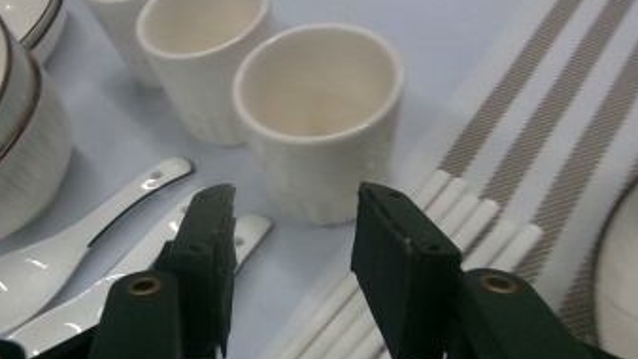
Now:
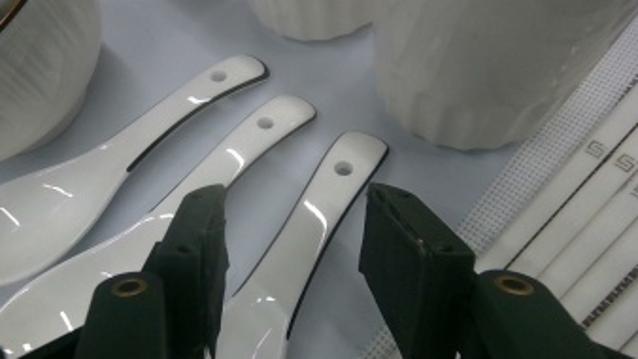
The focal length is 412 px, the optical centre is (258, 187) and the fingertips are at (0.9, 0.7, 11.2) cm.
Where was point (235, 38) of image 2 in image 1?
[171, 142]
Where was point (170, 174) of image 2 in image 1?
[121, 247]
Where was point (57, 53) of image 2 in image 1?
[37, 168]
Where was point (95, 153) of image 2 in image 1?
[65, 233]
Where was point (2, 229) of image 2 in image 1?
out of view
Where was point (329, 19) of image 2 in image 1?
[234, 132]
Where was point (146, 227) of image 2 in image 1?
[102, 286]
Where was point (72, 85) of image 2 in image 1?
[48, 186]
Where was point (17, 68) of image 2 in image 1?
[7, 180]
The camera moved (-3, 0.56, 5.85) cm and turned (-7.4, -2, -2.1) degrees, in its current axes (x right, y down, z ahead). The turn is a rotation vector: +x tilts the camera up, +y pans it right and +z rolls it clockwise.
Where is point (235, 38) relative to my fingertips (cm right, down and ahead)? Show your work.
Same point in image 1: (171, 142)
Lens distortion: small
With the camera's turn undone = (171, 142) rotated by (7.4, 2, 2.1) degrees = (187, 85)
Disparity in x = 187 - 235 = -48 px
Pixels from centre = 187 - 258 = -71 px
Depth = (focal length * move right - pixels from centre * move ahead) / disparity = (412 * (-3) - (-71) * 5.85) / (-48) = (-1236 - (-415.35)) / (-48) = -820.65 / (-48) = 17.1 cm
Right of the camera = (x - centre x) * depth / focal length = (235 - 258) * 17.1 / 412 = -1.0 cm
Down from the camera = (y - centre y) * depth / focal length = (38 - 187) * 17.1 / 412 = -6.2 cm
Offset = (right, down, depth) - fingertips = (-1.0, -6.2, 17.1) - (0.9, 0.7, 11.2) = (-1.9, -6.9, 5.9) cm
Is that point where the fingertips would close? no
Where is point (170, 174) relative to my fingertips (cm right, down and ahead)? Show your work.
Same point in image 1: (121, 247)
Lens distortion: small
With the camera's turn undone = (121, 247) rotated by (7.4, 2, 2.1) degrees = (137, 188)
Disparity in x = 137 - 170 = -33 px
Pixels from centre = 137 - 258 = -121 px
Depth = (focal length * move right - pixels from centre * move ahead) / disparity = (412 * (-3) - (-121) * 5.85) / (-33) = (-1236 - (-707.85)) / (-33) = -528.15 / (-33) = 16.0 cm
Right of the camera = (x - centre x) * depth / focal length = (170 - 258) * 16.0 / 412 = -3.4 cm
Down from the camera = (y - centre y) * depth / focal length = (174 - 187) * 16.0 / 412 = -0.5 cm
Offset = (right, down, depth) - fingertips = (-3.4, -0.5, 16.0) - (0.9, 0.7, 11.2) = (-4.3, -1.2, 4.8) cm
Is that point where the fingertips would close? no
